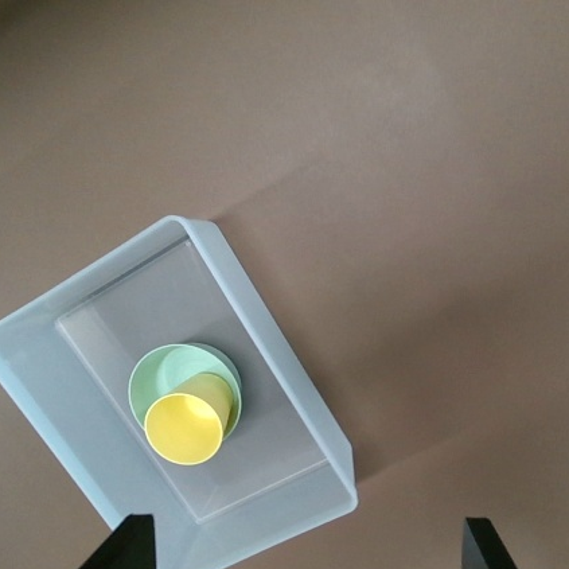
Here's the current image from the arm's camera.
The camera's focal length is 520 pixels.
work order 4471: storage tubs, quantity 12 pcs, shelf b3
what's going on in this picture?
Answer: a yellow cup sits in a mint green bowl inside a pale, see-through plastic bin on a brown surface.
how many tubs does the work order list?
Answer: the work order lists 12 pcs.
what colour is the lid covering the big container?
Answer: there's no lid, it's open
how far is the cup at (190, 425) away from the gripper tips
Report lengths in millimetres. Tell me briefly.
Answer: The cup at (190, 425) lies roughly 385mm from the fingertips.
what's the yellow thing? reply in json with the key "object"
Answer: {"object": "cup"}
